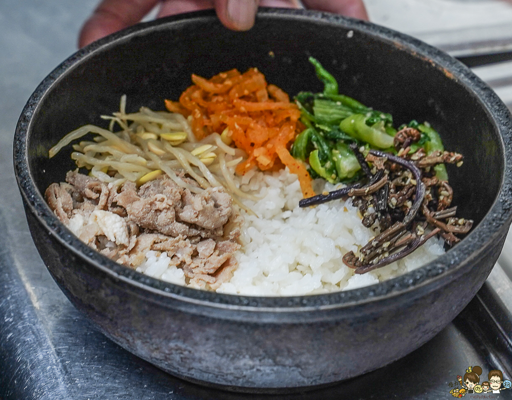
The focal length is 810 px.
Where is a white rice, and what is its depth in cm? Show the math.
Location: (296, 244)
Edges: (148, 254), (442, 244)
Size in the image = √((442 - 148)² + (254 - 244)²) = 294 px
True size ≈ 10.1 cm
Depth = focal length · true size / size in the image = 810 · 10.1 / 294 = 27.8 cm
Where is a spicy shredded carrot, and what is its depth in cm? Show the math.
Location: (246, 118)
Edges: (192, 79), (313, 192)
Size in the image = √((313 - 192)² + (192 - 79)²) = 166 px
True size ≈ 6.3 cm
Depth = focal length · true size / size in the image = 810 · 6.3 / 166 = 30.7 cm
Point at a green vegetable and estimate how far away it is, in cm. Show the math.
Location: (347, 128)
Edges: (300, 119), (441, 150)
Size in the image = √((441 - 300)² + (150 - 119)²) = 144 px
True size ≈ 5.5 cm
Depth = focal length · true size / size in the image = 810 · 5.5 / 144 = 30.9 cm
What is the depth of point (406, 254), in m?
0.268
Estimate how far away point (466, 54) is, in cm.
37.7
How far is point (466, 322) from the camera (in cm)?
28.1
